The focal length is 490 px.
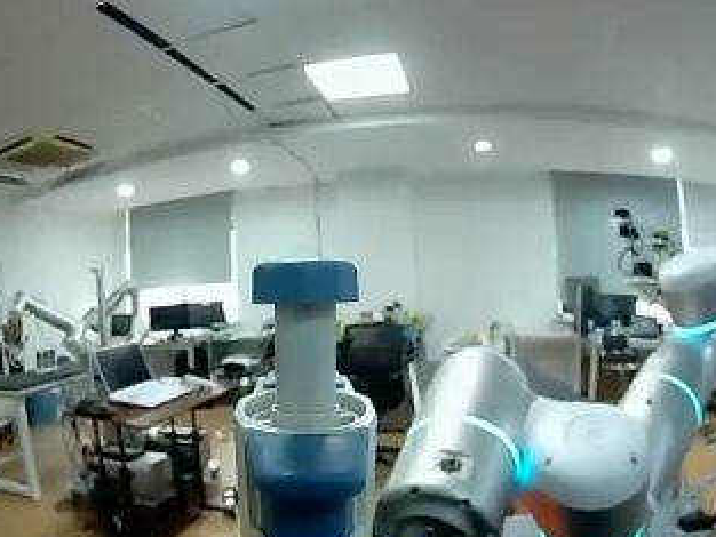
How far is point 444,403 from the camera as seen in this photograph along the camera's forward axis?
38.4cm

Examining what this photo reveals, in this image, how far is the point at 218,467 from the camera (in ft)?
9.86

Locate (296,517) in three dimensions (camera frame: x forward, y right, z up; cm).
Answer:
(7.8, -1.1, -4.5)

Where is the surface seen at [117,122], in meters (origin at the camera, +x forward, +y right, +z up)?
(3.325, -1.788, 1.217)

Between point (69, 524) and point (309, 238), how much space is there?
4081 millimetres

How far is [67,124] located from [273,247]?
2.97 m

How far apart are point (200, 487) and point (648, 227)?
5286 mm

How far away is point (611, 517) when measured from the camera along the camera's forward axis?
286 millimetres

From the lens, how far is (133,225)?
6.07 metres

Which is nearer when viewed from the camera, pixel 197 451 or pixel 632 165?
pixel 197 451

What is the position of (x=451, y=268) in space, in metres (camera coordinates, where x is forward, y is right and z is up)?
(5.266, 1.025, 0.019)

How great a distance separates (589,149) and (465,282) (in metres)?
1.98

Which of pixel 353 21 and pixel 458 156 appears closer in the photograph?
pixel 353 21

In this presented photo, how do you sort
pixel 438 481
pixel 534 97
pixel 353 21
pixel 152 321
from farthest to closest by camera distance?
pixel 152 321, pixel 534 97, pixel 353 21, pixel 438 481

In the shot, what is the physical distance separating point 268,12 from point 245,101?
121.8 centimetres

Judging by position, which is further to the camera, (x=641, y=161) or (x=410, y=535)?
(x=641, y=161)

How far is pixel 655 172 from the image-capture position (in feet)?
15.43

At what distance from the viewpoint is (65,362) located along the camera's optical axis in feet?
10.52

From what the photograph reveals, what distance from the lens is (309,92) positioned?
10.965ft

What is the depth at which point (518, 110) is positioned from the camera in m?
3.56

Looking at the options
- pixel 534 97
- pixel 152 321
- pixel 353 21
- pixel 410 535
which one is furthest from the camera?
pixel 152 321

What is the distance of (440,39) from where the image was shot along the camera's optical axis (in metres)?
2.60

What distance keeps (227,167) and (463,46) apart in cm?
292.9
